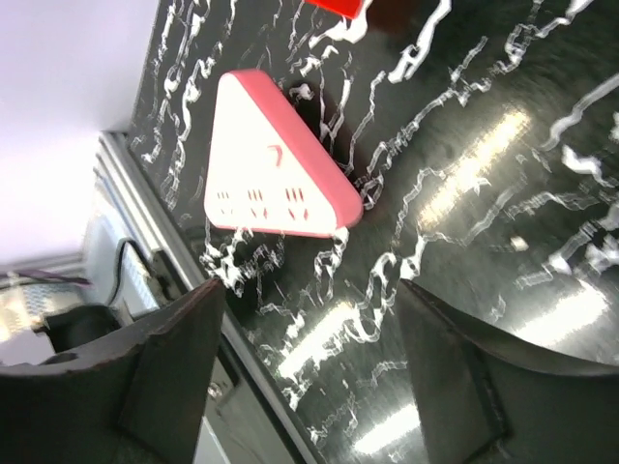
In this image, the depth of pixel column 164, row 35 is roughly 39 centimetres.
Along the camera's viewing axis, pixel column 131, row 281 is 55 centimetres out.
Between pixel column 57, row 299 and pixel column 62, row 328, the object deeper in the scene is pixel column 57, row 299.
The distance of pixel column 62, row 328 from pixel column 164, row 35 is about 31 centimetres.
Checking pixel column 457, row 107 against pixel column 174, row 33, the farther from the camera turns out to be pixel column 174, row 33.
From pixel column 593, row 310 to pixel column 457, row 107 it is 13 centimetres.
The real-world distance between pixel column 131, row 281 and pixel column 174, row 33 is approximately 35 centimetres.
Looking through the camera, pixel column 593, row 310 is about 18 centimetres away.
